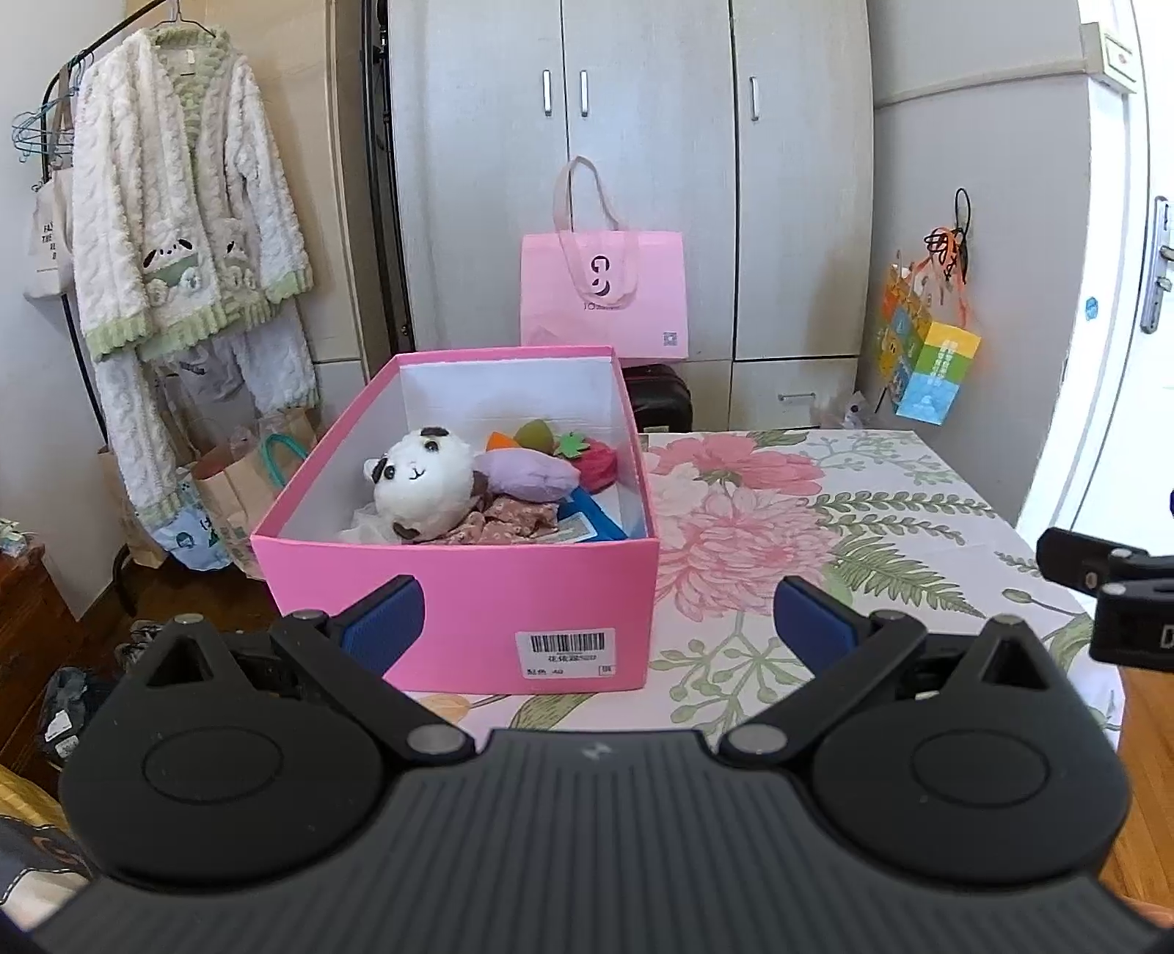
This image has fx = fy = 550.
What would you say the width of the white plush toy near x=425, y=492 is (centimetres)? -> The real width of the white plush toy near x=425, y=492 is roughly 7.5 centimeters.
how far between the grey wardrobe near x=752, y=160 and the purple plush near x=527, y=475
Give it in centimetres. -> Taking depth into account, the grey wardrobe near x=752, y=160 and the purple plush near x=527, y=475 are 97.7 centimeters apart.
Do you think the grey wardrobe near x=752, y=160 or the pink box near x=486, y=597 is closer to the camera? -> Out of the grey wardrobe near x=752, y=160 and the pink box near x=486, y=597, closest to the camera is the pink box.
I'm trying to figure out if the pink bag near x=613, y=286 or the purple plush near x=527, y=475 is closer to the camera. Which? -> In the depth comparison of the pink bag near x=613, y=286 and the purple plush near x=527, y=475, the closer one is the purple plush.
